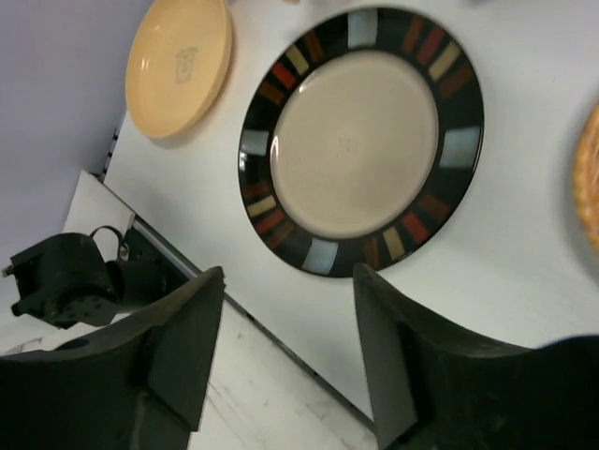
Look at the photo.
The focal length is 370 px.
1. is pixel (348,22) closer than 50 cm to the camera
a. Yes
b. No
a
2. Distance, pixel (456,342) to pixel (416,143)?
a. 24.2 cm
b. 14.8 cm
a
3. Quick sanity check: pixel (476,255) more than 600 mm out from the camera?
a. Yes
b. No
b
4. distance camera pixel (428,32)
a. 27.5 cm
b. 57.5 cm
a
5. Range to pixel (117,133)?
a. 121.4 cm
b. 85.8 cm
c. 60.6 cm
c
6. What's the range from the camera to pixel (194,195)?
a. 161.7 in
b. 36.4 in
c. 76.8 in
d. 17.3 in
d
